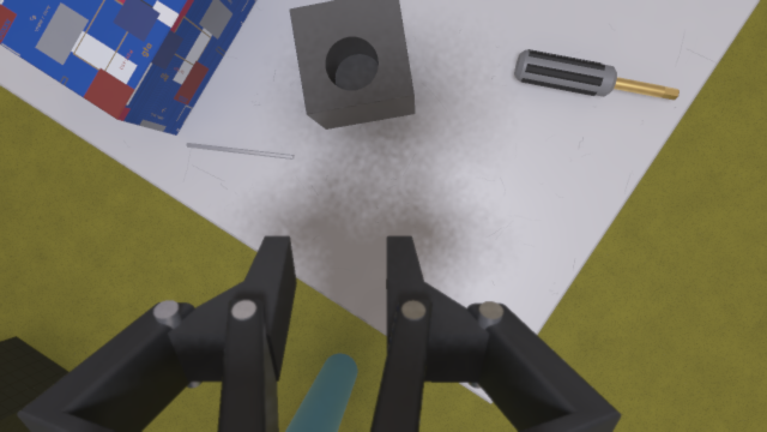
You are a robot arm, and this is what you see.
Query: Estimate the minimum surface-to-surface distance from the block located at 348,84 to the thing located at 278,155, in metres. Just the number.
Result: 0.03
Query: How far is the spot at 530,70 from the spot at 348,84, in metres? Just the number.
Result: 0.12
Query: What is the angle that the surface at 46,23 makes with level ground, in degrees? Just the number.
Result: 0
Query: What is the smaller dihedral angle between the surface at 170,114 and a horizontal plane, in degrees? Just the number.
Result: 90
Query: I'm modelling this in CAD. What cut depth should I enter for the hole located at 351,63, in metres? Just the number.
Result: 0.04
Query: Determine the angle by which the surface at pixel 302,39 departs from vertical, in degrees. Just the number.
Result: 90
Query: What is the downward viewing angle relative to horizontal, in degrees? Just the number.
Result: 86
